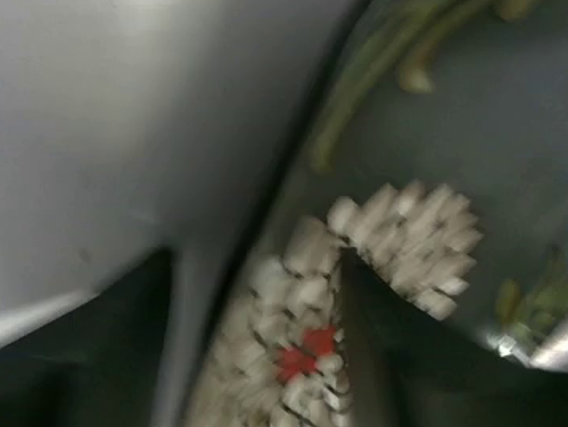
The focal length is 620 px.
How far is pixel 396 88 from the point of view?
13.4 cm

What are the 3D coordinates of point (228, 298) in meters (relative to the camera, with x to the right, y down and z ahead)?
(-0.015, 0.022, 0.163)

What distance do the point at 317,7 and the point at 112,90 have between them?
0.139 feet

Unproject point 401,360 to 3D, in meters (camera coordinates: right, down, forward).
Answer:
(0.015, 0.019, 0.081)

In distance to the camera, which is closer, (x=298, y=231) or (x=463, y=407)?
(x=463, y=407)

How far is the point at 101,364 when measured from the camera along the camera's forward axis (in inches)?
3.47

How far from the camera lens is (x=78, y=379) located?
0.256ft

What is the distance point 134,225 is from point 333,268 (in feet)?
0.21

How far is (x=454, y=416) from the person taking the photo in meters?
0.05

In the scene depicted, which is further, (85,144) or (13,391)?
(85,144)

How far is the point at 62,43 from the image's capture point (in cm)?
9.9

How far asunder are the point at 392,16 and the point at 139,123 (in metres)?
0.05

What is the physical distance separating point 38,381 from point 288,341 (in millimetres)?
123

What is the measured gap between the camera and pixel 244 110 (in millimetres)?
129

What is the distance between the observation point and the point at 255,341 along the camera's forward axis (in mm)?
180

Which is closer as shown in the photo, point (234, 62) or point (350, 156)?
point (234, 62)

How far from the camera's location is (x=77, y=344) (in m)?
0.09

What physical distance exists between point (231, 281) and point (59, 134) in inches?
2.60

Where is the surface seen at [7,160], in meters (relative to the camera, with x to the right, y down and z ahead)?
(-0.049, -0.009, 0.109)

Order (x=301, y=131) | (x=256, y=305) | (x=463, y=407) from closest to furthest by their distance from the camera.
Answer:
1. (x=463, y=407)
2. (x=301, y=131)
3. (x=256, y=305)

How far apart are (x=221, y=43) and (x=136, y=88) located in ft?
0.06

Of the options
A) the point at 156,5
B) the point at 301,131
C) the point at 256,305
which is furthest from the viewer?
the point at 256,305

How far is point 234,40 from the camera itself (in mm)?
115
